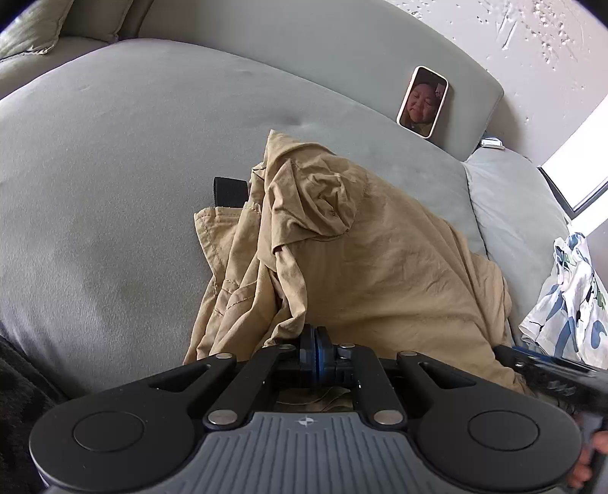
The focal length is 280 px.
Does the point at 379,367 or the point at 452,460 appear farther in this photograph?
the point at 379,367

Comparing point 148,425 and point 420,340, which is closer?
point 148,425

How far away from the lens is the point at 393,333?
0.537ft

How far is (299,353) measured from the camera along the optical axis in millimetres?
109

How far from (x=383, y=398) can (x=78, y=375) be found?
0.145m

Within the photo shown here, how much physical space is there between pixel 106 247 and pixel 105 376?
0.270 ft

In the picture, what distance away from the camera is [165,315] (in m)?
0.150

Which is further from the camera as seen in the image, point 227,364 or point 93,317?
point 93,317

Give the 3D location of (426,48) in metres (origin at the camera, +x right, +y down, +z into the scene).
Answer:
(0.293, -0.521, 0.480)

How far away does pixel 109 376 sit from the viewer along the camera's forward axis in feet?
0.378

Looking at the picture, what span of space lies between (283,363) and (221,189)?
17.3 cm

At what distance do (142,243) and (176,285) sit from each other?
0.039 metres

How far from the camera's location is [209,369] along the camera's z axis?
82 mm

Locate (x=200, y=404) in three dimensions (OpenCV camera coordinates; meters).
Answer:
(-0.028, 0.037, 0.066)

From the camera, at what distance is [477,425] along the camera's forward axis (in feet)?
0.162

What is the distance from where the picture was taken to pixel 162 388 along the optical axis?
0.070 metres

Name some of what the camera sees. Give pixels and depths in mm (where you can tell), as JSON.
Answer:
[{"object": "black strap", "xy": [227, 192], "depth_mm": 226}, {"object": "grey sofa seat", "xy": [113, 171]}, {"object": "phone", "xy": [422, 102]}, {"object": "crumpled tan garment", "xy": [380, 266]}, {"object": "pillow", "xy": [30, 30]}]
